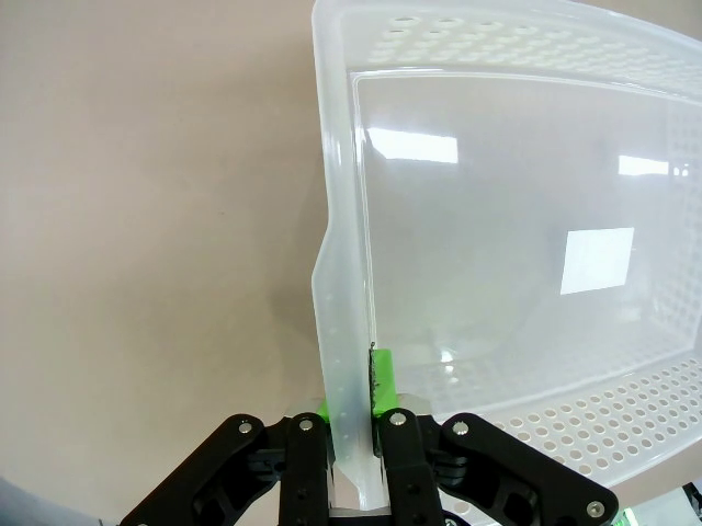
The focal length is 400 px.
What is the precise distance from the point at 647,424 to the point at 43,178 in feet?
1.264

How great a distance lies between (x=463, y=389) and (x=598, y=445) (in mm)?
89

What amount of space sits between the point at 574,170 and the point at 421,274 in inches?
3.85

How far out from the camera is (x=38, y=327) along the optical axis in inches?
8.31

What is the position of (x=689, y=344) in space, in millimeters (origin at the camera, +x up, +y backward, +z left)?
(-60, -227, -266)

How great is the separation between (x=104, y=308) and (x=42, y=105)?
0.416 feet

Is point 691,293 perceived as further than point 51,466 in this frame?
No

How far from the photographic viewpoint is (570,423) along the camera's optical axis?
0.651 feet

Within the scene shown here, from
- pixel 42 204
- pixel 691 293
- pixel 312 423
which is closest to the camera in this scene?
pixel 312 423

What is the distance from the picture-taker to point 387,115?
0.169 meters

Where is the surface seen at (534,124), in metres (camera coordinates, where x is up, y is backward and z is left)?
(0.070, -0.171, -0.089)

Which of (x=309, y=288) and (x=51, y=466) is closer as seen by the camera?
(x=309, y=288)

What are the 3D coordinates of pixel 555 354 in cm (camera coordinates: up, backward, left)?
(-5.2, -21.7, -12.5)

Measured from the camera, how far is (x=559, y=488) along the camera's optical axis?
72 millimetres

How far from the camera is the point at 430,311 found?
20.3cm

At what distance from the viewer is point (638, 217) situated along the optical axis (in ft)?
0.621

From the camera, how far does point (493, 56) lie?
0.148m

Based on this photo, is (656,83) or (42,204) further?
(42,204)

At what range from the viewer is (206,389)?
0.225 m

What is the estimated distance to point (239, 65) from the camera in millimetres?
164

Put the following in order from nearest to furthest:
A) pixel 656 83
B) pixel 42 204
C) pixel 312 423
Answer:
pixel 312 423
pixel 656 83
pixel 42 204

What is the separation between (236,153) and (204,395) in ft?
0.476
